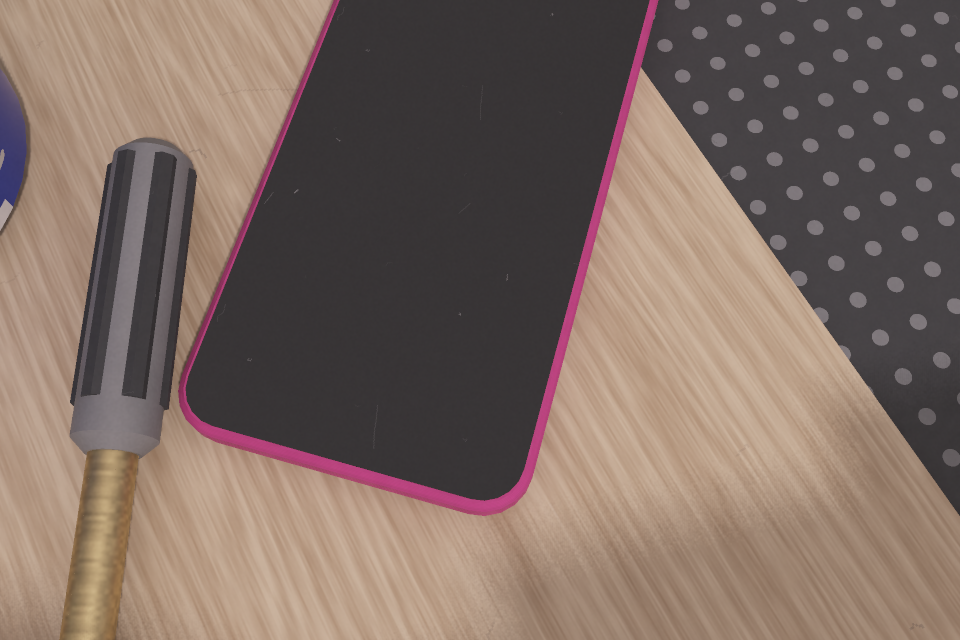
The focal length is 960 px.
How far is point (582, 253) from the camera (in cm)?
20.8
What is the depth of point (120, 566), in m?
0.18
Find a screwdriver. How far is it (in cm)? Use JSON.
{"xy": [125, 364], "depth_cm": 18.9}
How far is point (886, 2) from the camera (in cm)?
24.2
